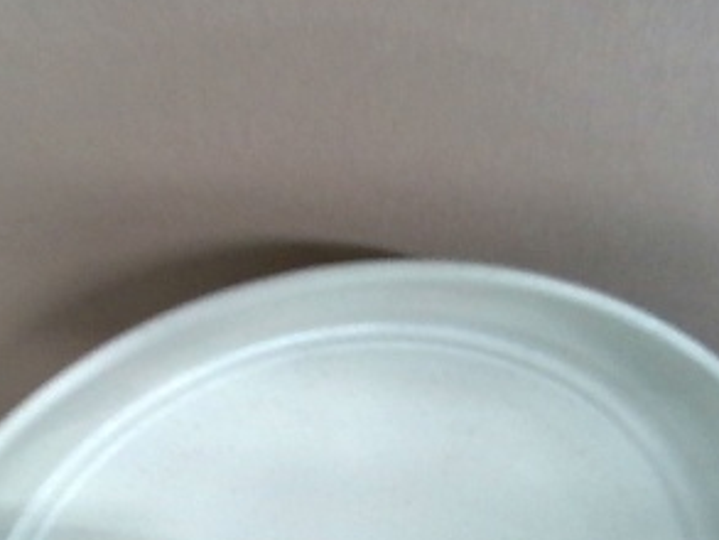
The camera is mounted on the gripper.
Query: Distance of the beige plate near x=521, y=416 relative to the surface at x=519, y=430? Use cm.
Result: 0.4 centimetres
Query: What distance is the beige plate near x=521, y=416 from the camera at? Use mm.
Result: 192 millimetres
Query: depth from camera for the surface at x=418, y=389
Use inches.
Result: 7.3 inches
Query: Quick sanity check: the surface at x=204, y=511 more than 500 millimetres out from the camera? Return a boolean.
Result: false
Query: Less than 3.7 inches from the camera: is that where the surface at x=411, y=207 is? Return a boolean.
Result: false
